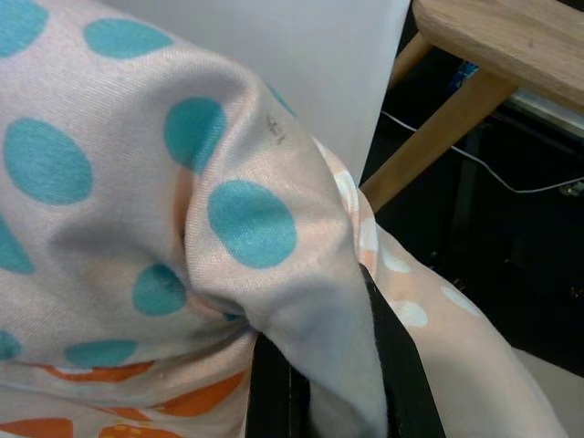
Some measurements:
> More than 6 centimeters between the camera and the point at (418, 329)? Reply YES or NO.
YES
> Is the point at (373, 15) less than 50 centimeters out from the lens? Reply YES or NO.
YES
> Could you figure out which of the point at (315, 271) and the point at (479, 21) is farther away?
point at (479, 21)
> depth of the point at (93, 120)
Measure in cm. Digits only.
5.6
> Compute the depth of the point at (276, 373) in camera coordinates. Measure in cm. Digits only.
6.7
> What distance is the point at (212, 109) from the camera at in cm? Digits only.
6.2
